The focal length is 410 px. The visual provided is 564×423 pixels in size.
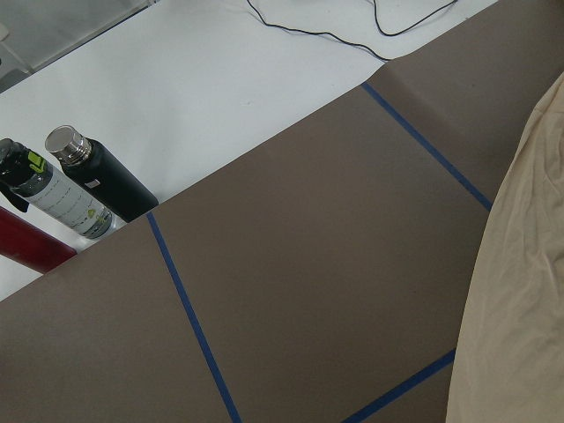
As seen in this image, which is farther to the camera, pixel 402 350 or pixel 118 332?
pixel 118 332

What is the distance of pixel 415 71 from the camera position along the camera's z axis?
64.9 cm

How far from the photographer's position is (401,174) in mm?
572

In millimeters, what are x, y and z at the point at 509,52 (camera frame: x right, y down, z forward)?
(348, -248, 626)

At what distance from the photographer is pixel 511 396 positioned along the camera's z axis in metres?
0.42

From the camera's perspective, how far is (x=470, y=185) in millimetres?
542

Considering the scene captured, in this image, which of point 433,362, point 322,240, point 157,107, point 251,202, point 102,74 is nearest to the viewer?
point 433,362

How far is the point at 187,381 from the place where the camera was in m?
0.51

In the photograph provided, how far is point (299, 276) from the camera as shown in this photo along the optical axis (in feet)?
1.77

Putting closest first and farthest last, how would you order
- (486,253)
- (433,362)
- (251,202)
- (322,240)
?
(433,362)
(486,253)
(322,240)
(251,202)

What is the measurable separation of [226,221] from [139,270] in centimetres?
14.5

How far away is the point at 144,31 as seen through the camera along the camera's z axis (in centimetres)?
104.5

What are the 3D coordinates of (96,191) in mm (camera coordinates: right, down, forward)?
(-285, -34, 628)

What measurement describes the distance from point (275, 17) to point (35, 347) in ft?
2.69

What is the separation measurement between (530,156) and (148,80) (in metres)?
0.80

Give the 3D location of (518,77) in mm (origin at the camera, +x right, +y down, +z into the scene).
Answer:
(348, -200, 601)

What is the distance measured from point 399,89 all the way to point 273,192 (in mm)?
257

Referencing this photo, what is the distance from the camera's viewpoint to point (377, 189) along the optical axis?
0.57m

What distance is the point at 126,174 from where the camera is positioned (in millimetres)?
665

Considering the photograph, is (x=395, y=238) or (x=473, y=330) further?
(x=395, y=238)

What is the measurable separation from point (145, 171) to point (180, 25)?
434 mm

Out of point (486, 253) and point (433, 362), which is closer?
point (433, 362)

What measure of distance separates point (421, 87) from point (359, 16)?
35.5 centimetres
